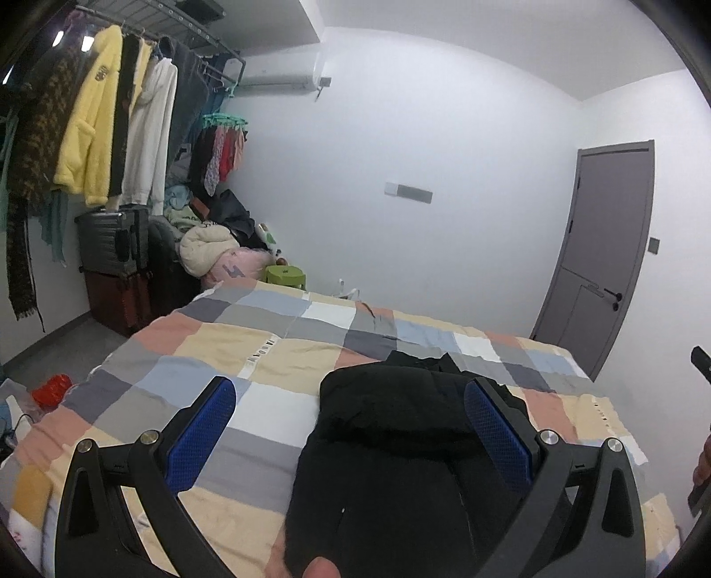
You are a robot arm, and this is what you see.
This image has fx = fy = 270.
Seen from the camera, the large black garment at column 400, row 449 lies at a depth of 45.2 cm.
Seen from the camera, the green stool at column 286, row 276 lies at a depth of 183.5 cm.
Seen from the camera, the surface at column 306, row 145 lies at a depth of 179.8 cm.
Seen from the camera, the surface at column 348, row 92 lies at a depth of 162.7 cm.
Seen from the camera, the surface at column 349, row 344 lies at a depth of 87.5 cm.
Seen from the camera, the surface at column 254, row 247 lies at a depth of 194.7 cm.
